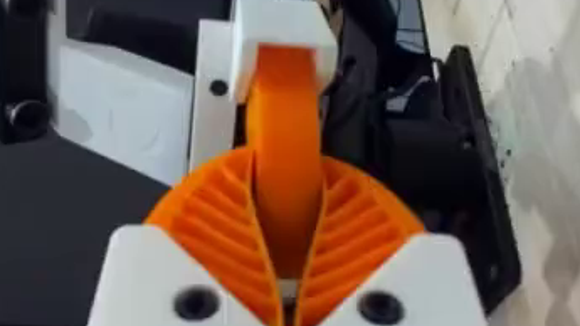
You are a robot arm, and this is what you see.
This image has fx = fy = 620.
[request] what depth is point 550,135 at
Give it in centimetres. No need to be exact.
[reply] 36 centimetres from the camera.
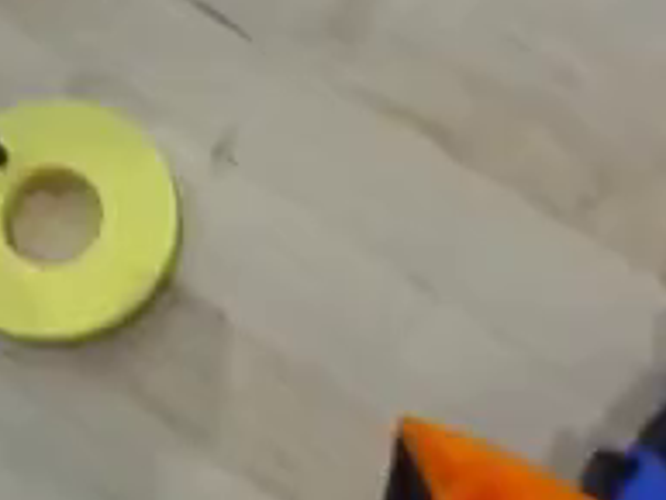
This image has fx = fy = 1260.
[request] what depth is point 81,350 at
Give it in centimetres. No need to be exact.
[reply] 45 centimetres from the camera.
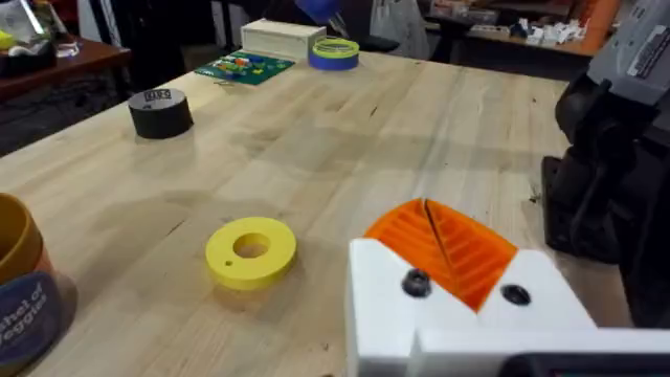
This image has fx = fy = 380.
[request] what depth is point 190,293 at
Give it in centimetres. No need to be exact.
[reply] 35 centimetres from the camera.
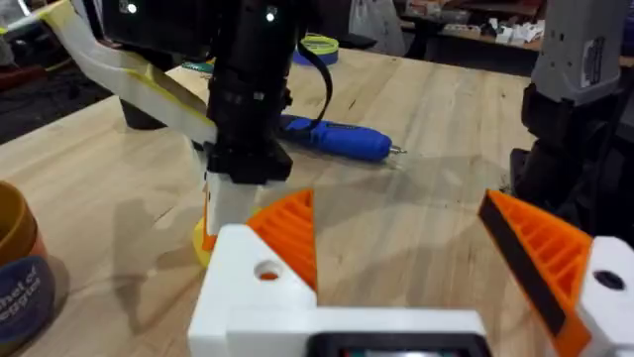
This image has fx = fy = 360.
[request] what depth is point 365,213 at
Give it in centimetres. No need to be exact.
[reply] 44 centimetres from the camera.
